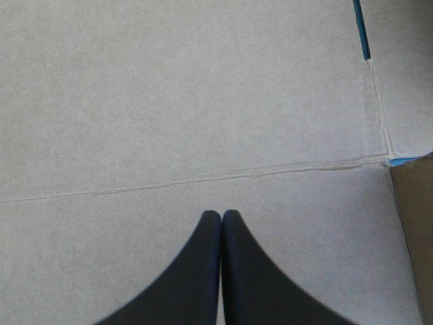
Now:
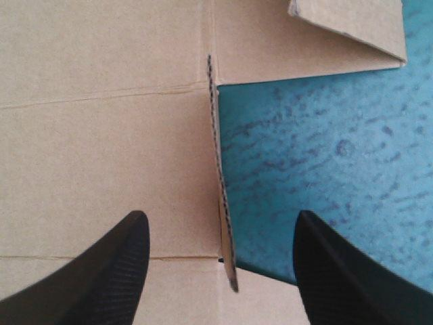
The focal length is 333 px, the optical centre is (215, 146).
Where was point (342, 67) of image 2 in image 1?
out of view
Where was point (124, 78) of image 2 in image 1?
[278, 154]
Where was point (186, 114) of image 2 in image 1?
[356, 192]
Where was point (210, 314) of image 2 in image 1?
out of view
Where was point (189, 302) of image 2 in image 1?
out of view
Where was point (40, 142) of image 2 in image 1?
[182, 226]
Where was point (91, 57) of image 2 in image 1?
[239, 133]
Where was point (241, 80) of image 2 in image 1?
[419, 153]
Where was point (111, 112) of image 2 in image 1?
[265, 190]
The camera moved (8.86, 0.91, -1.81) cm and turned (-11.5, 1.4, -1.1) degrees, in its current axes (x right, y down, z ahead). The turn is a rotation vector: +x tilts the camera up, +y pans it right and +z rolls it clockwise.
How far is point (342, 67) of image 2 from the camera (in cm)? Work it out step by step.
In image 1: out of view, so can't triangulate
Depth ≈ 18.7 cm
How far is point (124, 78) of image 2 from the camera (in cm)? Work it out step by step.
In image 1: (278, 154)
Lens distortion: small
Without the rotation = (278, 154) rotated by (11.5, -1.4, 1.1) degrees = (271, 88)
Disparity in x = 271 − 124 = 147 px
Pixels from centre = 271 − 215 = 56 px
Depth = (focal length × move right − pixels from centre × move ahead) ÷ disparity = (333 × 8.86 − 56 × (-1.81)) ÷ 147 = (2950.38 − (-101.36)) ÷ 147 = 3051.74 ÷ 147 = 20.8 cm
